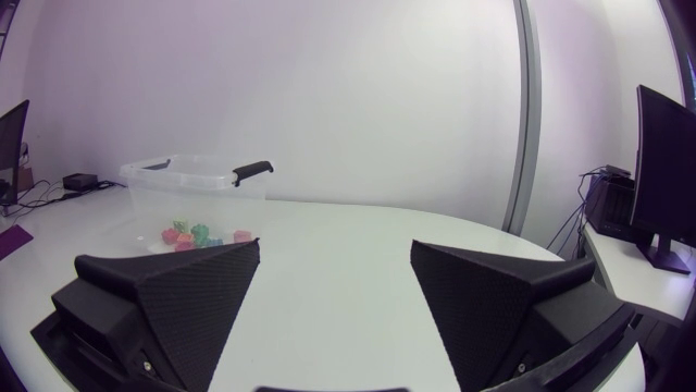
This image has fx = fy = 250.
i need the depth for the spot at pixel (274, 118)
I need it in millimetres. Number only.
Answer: 751
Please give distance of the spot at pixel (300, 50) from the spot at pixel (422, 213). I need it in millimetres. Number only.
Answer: 643
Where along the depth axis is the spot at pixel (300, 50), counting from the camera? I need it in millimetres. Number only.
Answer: 698
